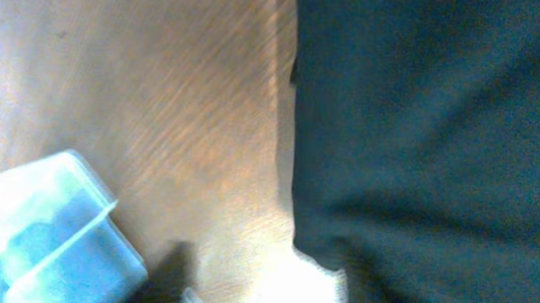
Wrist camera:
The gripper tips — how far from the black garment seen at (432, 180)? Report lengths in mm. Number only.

95

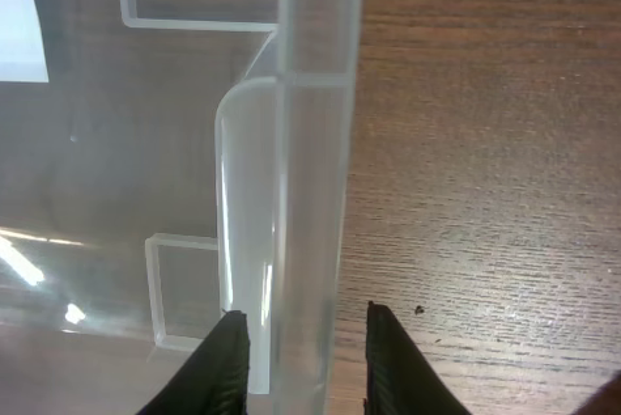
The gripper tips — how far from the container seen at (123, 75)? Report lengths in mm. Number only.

150

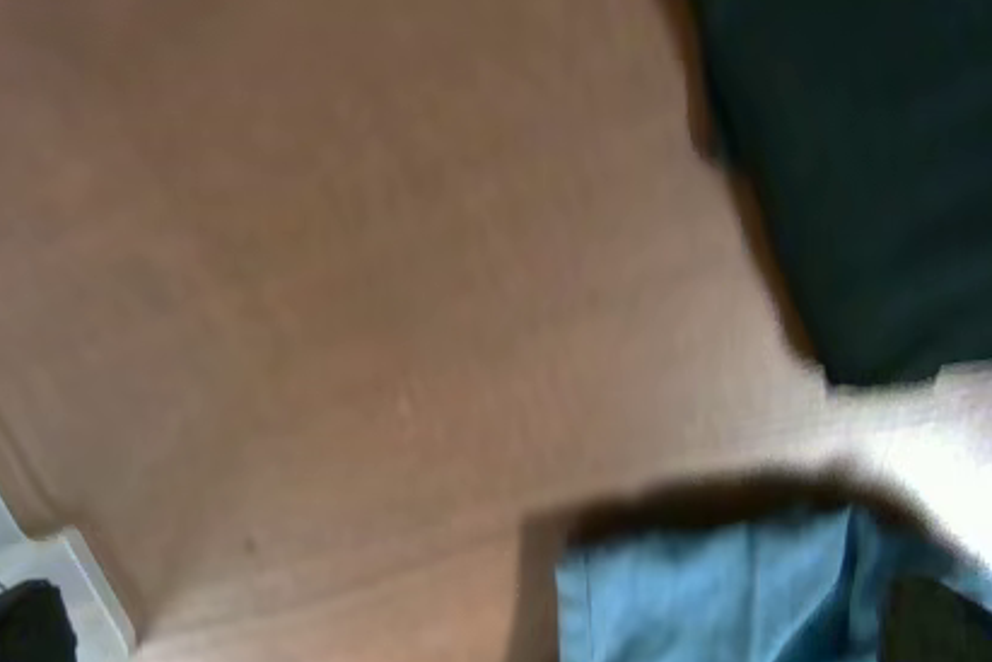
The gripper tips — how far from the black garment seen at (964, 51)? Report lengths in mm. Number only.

235

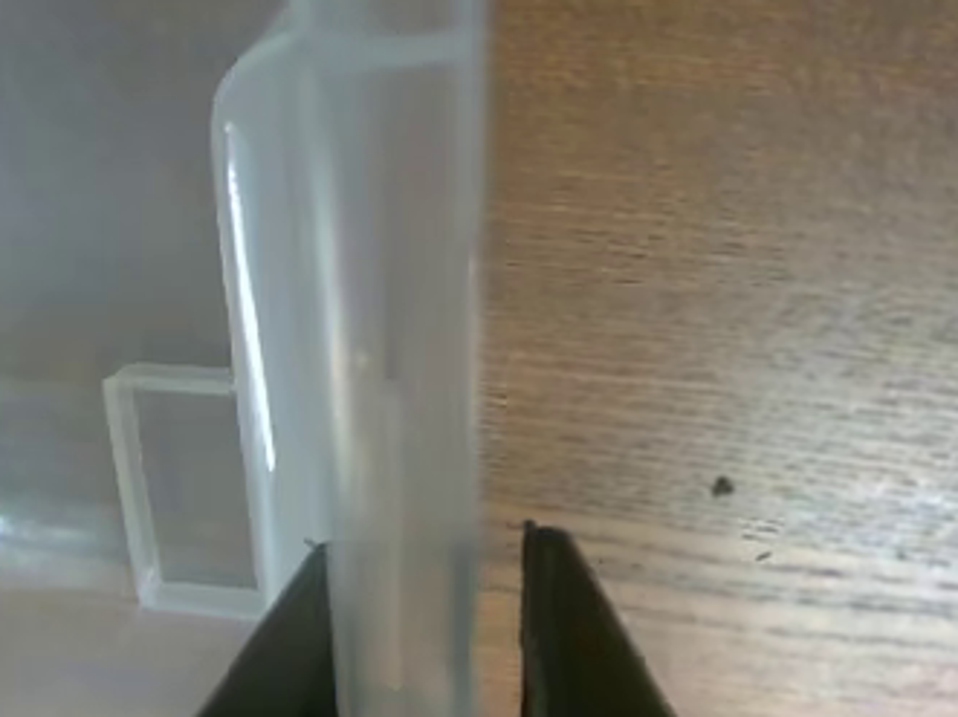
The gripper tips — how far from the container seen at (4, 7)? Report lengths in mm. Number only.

156

